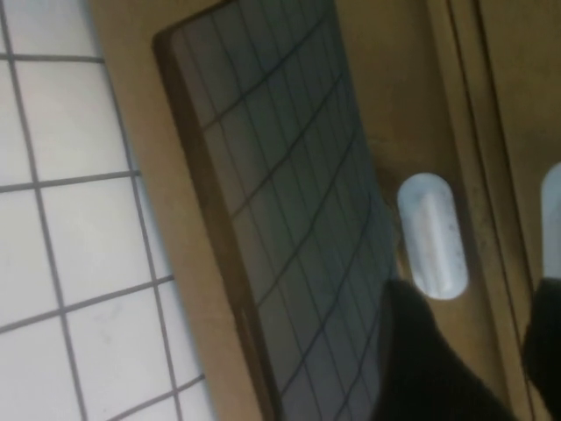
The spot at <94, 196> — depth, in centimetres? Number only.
22.3
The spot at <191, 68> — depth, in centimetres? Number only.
20.0
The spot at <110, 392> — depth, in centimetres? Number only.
21.8
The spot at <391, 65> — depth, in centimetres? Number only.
15.7
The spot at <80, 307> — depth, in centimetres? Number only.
21.3
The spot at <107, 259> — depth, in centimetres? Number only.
22.4
